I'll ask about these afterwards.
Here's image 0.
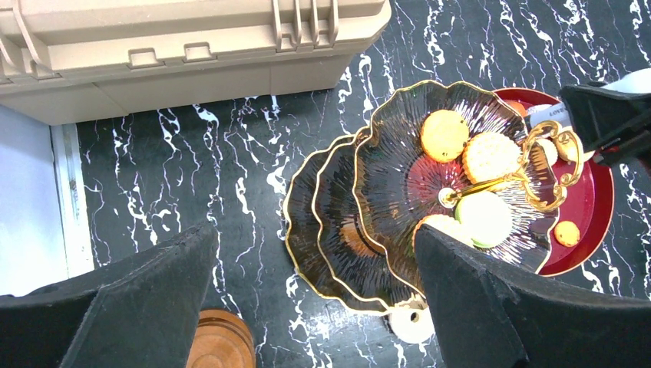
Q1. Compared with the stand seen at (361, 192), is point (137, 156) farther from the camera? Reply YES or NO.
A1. YES

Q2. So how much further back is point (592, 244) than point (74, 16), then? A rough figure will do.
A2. 0.25 m

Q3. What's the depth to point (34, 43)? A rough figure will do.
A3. 0.27 m

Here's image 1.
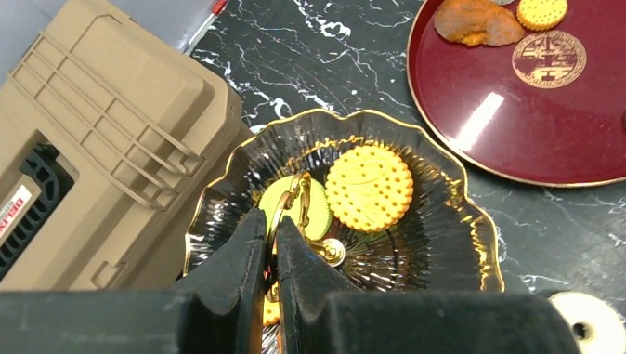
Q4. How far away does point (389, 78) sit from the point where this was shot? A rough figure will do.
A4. 0.51 m

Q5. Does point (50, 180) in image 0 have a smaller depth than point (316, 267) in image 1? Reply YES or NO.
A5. NO

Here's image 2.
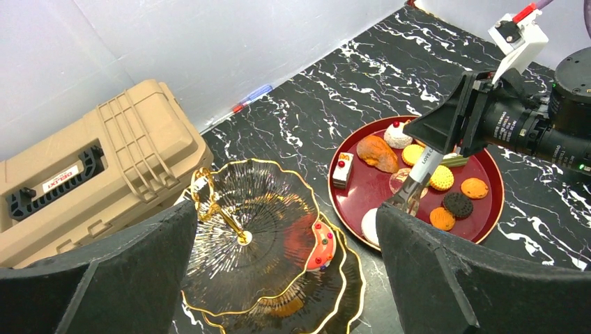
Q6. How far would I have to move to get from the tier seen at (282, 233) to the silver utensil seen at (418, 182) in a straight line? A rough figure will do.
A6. 0.24 m

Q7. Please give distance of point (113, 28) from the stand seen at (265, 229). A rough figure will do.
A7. 0.49 m

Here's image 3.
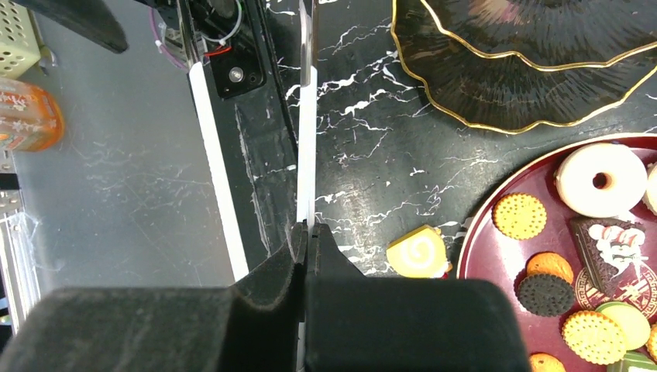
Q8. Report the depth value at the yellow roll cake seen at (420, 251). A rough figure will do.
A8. 0.35 m

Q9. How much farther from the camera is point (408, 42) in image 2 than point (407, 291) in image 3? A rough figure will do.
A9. 0.75 m

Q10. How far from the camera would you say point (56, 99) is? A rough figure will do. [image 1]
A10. 0.35 m

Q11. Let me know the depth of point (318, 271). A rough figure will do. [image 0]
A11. 0.44 m

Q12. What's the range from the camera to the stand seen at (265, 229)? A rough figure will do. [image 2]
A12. 0.32 m

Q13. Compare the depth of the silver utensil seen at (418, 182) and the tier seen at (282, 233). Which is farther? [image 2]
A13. The silver utensil

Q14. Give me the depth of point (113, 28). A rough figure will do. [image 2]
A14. 0.54 m

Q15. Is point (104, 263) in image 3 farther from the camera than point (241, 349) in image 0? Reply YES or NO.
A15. YES

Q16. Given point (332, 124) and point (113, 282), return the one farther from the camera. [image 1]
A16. Point (113, 282)

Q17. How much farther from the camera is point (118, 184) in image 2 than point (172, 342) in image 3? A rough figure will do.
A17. 0.40 m

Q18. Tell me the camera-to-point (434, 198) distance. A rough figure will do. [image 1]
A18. 0.21 m

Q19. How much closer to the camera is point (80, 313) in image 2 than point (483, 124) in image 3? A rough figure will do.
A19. 0.27 m

